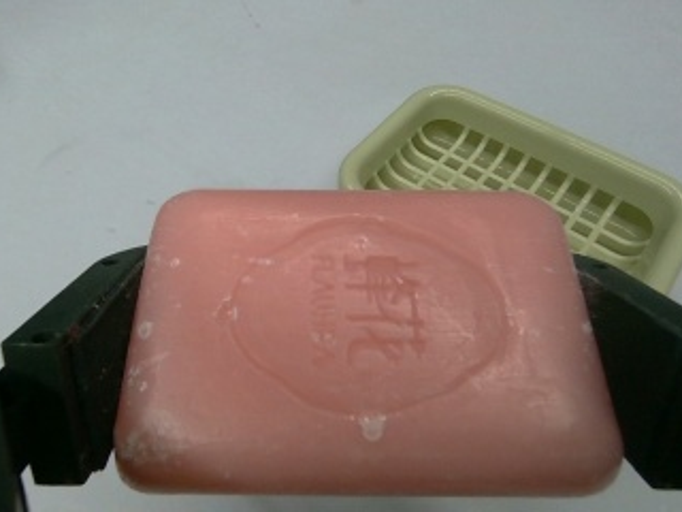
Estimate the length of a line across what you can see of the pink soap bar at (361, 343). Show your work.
Real span ≈ 7.2 cm
Endpoints: (131, 343), (593, 343)
Apparent span = 593 - 131 = 462 px
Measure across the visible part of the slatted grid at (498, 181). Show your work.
Real span ≈ 10.5 cm
Endpoints: (400, 151), (650, 229)
Apparent span = sqrt((650 - 400)^2 + (229 - 151)^2) = 262 px
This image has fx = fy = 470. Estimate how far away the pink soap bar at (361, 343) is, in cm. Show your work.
Depth = focal length * real span / apparent span = 470 * 7.2 / 462 = 7.3 cm
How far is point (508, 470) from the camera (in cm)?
6.3
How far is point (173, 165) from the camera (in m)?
0.239
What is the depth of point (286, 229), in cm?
8.0
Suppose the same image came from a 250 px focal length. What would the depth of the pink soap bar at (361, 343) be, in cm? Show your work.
Depth = focal length * real span / apparent span = 250 * 7.2 / 462 = 3.9 cm
